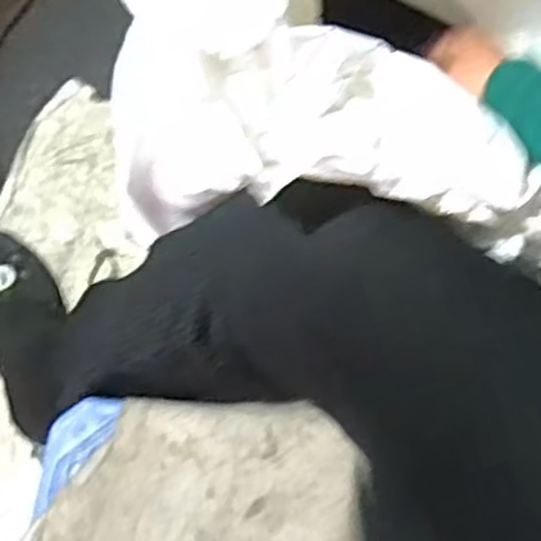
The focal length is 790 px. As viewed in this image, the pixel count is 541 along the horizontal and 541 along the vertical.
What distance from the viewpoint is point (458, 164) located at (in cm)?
47.4

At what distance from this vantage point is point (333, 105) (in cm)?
46.4

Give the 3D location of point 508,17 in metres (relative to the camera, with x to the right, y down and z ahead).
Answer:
(0.185, -0.197, 0.580)

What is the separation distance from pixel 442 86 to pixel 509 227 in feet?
0.33

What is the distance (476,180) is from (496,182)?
1.3 cm

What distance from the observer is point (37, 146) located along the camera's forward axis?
967 millimetres

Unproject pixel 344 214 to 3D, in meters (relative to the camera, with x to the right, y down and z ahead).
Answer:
(0.048, -0.036, 0.490)

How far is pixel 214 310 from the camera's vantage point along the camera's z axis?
527mm

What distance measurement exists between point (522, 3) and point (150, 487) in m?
0.46

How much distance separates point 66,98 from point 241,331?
0.56 m

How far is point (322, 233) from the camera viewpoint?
0.49m

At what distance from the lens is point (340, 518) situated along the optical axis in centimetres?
58.4

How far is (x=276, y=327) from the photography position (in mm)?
522

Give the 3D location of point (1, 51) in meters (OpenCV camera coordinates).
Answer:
(-0.334, -0.280, 1.035)

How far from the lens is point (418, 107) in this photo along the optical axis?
47.8cm

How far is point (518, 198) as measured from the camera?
1.568ft
